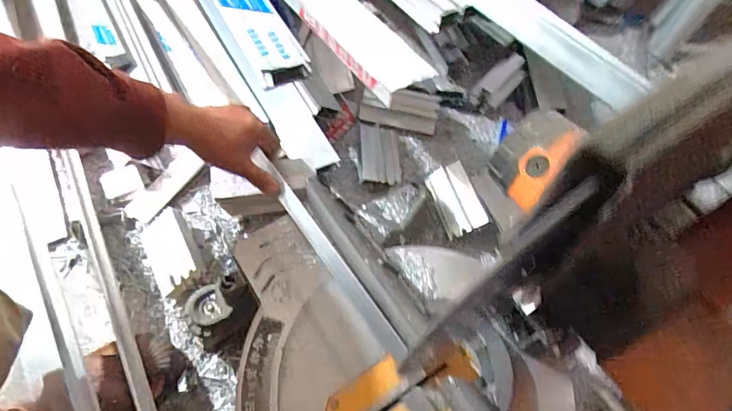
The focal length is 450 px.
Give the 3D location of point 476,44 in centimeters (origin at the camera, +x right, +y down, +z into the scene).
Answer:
(20.4, -29.8, 84.1)

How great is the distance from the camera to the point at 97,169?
755 mm

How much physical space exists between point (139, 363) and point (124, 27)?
64.7 centimetres

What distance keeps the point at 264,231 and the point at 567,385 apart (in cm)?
37.7

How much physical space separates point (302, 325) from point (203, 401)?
7.76 inches

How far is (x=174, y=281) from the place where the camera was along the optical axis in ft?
2.00

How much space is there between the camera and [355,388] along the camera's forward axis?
455mm

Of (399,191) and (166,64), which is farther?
(166,64)

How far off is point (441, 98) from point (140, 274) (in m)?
0.55

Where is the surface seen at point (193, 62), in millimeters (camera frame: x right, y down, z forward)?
(-320, -264, 842)

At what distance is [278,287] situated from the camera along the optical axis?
50.5cm

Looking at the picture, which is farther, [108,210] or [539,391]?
[108,210]

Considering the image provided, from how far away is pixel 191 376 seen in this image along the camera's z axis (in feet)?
1.90

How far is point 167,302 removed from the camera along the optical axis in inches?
24.58

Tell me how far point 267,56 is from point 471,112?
389 millimetres

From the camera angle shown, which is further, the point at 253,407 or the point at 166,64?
the point at 166,64

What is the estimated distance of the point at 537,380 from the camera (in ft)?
1.58

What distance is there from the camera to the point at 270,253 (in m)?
0.53

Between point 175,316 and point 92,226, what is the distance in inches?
7.20

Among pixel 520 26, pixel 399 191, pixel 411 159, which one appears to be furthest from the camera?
pixel 520 26

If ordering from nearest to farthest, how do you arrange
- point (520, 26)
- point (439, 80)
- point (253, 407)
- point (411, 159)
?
point (253, 407) → point (411, 159) → point (439, 80) → point (520, 26)

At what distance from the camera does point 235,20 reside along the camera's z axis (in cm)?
62.6

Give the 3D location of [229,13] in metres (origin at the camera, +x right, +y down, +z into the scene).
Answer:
(-0.189, -0.265, 0.628)
